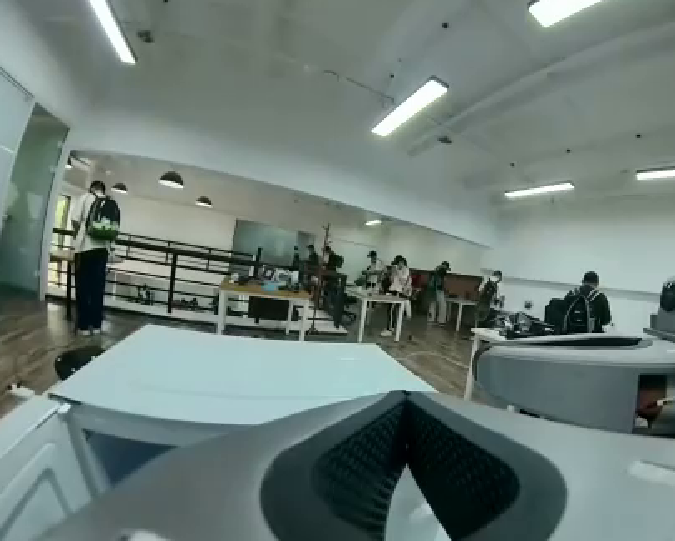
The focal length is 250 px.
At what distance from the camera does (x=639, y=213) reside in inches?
82.81

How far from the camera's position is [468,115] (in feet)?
9.033

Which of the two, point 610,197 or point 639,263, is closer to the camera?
point 639,263

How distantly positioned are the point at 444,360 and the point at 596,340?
11.636ft

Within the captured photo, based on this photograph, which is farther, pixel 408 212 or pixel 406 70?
pixel 408 212

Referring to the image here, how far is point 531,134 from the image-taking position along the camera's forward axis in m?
2.536

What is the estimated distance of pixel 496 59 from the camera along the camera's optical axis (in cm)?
176.5

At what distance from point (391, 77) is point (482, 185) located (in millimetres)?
2828

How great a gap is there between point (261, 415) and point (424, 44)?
3.170 m

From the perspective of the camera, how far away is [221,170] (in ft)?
11.255

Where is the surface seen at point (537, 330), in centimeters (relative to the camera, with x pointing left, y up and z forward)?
(-179.6, -57.2, 177.3)

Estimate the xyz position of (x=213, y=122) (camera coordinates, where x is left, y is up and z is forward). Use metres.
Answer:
(1.846, 2.045, 3.277)

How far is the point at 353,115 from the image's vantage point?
3.581m

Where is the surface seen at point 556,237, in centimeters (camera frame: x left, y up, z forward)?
(-405.2, 66.1, 352.7)

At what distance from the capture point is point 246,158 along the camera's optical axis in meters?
3.508

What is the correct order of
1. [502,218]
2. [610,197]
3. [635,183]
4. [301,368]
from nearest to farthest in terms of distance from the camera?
[301,368] < [635,183] < [610,197] < [502,218]

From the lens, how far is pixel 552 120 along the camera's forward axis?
212.1 centimetres

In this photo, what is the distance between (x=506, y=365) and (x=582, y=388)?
0.033m

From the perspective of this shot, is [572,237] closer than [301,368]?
No

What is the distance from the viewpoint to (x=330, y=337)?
3844mm

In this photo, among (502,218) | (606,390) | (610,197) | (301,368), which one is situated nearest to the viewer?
(606,390)

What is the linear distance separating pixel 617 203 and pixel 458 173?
3065 mm

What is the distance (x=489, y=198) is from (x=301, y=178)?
3.952 meters
